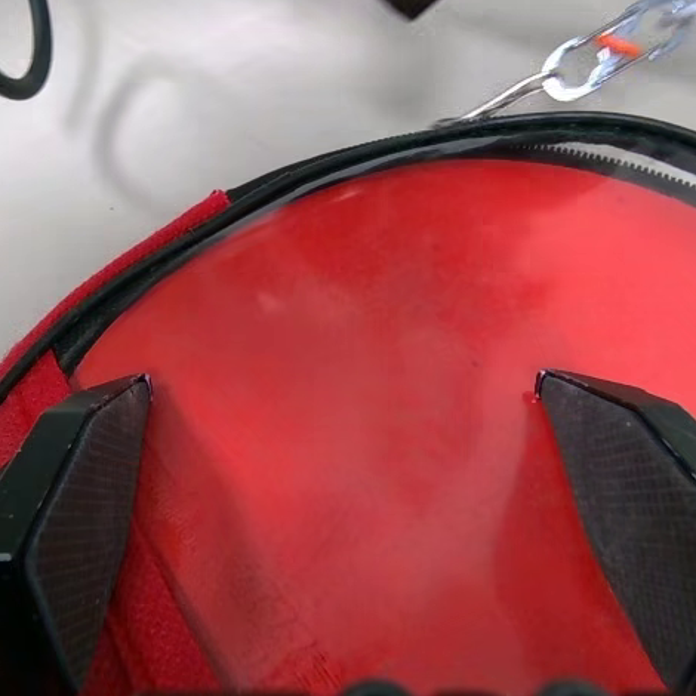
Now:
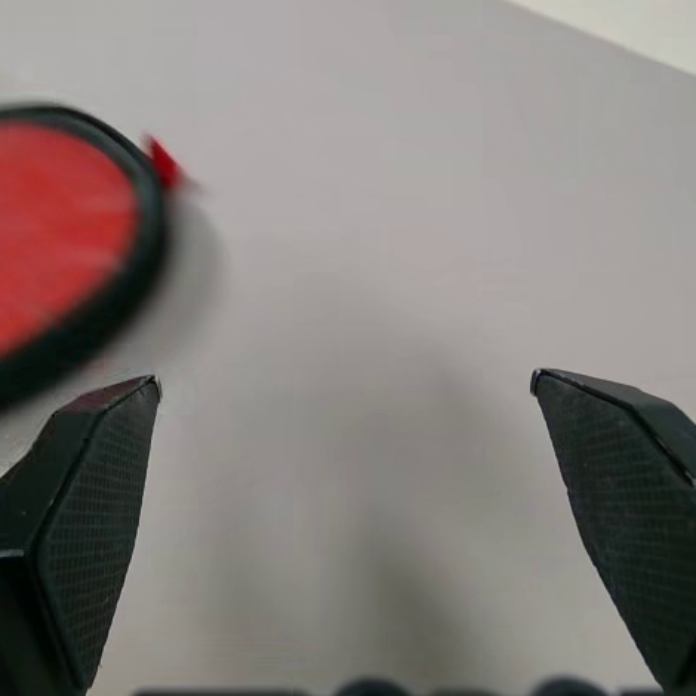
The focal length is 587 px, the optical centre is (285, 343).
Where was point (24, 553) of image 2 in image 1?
on the gripper
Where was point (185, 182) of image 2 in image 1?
out of view
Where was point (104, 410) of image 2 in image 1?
on the gripper
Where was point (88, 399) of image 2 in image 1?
on the gripper
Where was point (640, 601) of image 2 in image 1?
on the gripper
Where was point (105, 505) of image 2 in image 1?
on the gripper
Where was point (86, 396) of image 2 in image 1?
on the gripper
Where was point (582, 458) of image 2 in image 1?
on the gripper
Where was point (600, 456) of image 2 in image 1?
on the gripper
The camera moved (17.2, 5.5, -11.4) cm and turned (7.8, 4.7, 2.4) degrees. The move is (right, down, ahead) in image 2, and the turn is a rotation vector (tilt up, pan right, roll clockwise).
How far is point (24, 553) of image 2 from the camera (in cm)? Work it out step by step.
Same point in image 1: it moves with the camera, so can't triangulate
Estimated depth: about 5.8 cm
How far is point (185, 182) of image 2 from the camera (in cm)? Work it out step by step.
Same point in image 1: out of view, so can't triangulate
Estimated depth: about 27.2 cm
